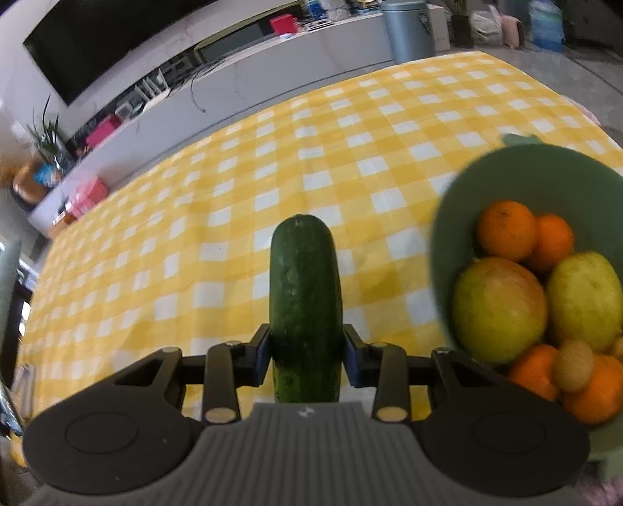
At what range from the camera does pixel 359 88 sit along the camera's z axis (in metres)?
0.416

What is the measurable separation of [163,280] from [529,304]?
13.45 inches

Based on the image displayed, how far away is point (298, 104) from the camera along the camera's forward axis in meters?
0.441

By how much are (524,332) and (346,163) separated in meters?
0.254

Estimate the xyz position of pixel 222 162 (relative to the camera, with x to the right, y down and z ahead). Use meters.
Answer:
(-0.129, -0.151, 0.413)

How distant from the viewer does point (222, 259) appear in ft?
0.971

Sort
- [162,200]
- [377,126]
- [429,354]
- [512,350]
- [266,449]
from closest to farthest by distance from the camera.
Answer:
[266,449] → [512,350] → [429,354] → [377,126] → [162,200]

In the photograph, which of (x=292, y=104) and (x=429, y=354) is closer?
(x=429, y=354)

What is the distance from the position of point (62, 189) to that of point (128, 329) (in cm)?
217.5

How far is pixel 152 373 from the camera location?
0.077 metres

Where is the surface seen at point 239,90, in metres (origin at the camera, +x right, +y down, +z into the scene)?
(-0.378, -0.954, 1.391)

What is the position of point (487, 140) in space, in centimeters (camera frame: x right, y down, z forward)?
(20.6, -13.9, 26.8)

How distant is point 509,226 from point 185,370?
0.190m

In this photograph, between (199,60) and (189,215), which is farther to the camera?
(199,60)

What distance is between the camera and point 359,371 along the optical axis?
0.092m

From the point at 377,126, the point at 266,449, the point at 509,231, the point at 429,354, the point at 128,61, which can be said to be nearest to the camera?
the point at 266,449

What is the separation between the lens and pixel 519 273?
135 mm

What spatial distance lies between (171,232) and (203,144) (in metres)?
0.218

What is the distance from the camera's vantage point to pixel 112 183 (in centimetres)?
166.0

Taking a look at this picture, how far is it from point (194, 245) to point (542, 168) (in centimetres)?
34.0

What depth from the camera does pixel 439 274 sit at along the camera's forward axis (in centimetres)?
14.7

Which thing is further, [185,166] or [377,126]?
[185,166]

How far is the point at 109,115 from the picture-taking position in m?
1.484
